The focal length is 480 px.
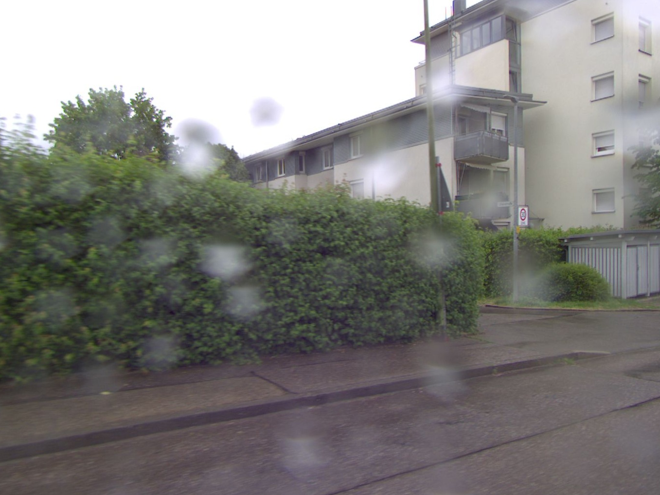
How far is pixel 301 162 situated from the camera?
114ft

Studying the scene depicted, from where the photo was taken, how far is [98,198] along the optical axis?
5.01 m

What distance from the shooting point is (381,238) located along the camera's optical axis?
7.27 metres

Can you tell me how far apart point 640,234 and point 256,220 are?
16.4 meters

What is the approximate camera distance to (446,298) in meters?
8.31

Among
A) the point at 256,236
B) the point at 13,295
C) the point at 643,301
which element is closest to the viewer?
the point at 13,295

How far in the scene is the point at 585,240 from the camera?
17.5 metres

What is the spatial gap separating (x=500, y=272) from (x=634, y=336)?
335 inches

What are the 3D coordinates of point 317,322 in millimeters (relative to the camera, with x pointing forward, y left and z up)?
(6745, 181, -1018)

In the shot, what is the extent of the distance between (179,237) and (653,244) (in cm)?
1845

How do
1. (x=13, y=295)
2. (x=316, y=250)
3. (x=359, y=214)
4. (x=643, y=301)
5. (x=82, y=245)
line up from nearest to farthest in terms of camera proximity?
(x=13, y=295), (x=82, y=245), (x=316, y=250), (x=359, y=214), (x=643, y=301)

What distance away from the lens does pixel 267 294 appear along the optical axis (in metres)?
6.37

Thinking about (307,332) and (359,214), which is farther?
(359,214)

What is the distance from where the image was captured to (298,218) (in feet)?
21.5

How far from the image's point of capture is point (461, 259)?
28.0ft

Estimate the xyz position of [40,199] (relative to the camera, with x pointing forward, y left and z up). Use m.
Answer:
(4.77, 3.00, 0.48)

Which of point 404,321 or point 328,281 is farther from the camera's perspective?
point 404,321

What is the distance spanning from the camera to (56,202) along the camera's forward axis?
4856 millimetres

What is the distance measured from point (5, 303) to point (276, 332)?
3.16 meters

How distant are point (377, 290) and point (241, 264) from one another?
2287 mm

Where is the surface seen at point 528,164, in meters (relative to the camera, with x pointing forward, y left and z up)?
(27.85, -11.09, 4.50)

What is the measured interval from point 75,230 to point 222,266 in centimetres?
169

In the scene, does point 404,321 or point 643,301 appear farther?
point 643,301
